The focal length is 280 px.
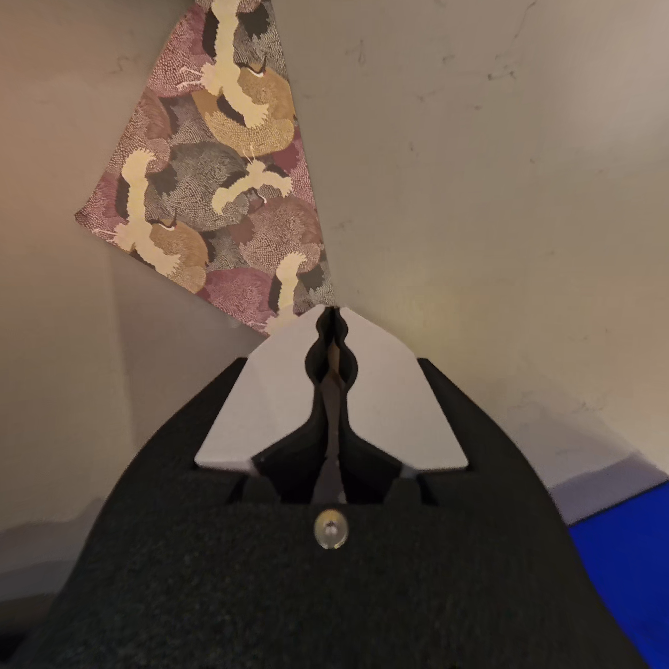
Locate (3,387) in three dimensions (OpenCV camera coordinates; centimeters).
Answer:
(-16.1, 2.6, 13.6)

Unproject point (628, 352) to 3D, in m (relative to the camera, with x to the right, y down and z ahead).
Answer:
(0.170, 0.011, 0.162)

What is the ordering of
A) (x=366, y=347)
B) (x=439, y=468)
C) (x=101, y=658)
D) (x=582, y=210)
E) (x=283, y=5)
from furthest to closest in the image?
(x=582, y=210) → (x=283, y=5) → (x=366, y=347) → (x=439, y=468) → (x=101, y=658)

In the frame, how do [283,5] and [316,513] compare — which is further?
[283,5]

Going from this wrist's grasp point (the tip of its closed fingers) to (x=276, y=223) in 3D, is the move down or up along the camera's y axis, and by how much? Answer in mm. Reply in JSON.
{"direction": "up", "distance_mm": 44}

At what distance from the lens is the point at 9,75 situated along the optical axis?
0.12 metres

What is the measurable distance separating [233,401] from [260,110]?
0.13 m

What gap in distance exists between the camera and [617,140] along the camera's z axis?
0.474 feet

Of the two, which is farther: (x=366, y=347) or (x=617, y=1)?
(x=617, y=1)

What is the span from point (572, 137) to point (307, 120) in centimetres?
13.4

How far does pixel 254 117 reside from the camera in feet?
0.43

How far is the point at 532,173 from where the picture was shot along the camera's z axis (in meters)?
0.14

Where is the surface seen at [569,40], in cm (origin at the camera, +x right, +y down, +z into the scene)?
(11.3, -14.2, 13.6)

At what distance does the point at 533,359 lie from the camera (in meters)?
0.16

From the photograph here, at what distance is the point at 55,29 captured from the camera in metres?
0.12

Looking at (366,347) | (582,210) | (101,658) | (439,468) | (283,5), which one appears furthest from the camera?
(582,210)

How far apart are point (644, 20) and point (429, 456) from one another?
0.768ft

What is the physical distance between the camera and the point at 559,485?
0.17m

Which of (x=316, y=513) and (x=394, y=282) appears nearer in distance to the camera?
(x=316, y=513)

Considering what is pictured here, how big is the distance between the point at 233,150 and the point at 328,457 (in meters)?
0.16

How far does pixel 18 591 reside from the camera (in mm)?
151

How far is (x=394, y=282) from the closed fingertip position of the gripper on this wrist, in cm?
3.6

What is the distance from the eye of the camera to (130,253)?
13.3 centimetres

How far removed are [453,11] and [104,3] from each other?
0.15m

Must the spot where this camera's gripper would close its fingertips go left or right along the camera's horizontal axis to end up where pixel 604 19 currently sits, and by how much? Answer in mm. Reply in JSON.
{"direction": "right", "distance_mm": 131}

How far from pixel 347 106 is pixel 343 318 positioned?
0.337 ft

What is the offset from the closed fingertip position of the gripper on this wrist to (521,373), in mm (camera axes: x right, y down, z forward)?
(106, 33, 16)
